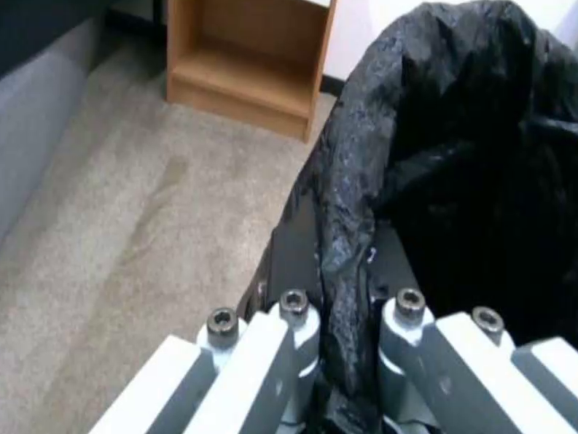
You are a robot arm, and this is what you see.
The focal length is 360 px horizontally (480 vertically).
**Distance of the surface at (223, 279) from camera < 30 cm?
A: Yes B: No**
B

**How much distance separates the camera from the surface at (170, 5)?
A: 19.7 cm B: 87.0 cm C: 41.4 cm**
B

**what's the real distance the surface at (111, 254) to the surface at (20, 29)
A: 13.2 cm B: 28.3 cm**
B

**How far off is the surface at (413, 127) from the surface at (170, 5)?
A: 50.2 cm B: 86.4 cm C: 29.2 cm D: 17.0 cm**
B

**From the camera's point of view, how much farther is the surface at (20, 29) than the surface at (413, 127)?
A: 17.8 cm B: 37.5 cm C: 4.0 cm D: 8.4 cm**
B

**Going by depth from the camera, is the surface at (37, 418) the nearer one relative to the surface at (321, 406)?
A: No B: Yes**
A

